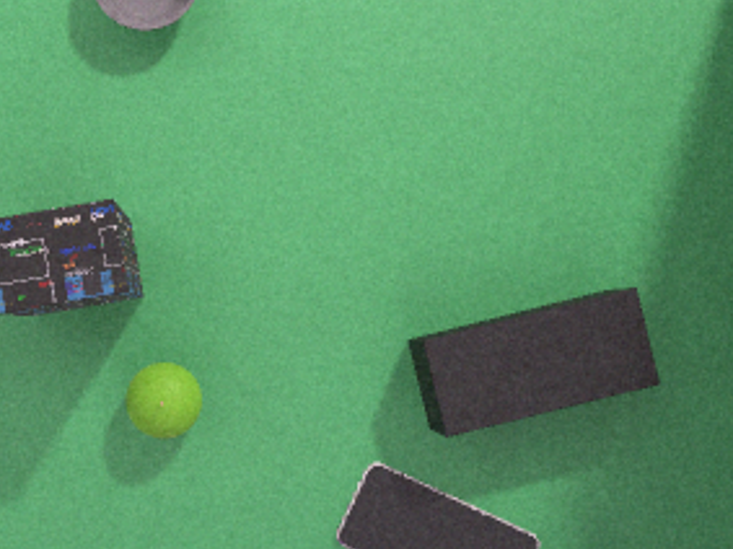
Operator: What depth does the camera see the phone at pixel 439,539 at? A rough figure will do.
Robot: 920 mm
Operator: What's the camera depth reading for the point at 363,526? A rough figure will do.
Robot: 912 mm
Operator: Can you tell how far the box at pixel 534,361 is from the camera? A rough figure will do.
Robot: 873 mm
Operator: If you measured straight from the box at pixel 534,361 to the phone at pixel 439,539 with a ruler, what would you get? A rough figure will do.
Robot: 168 mm
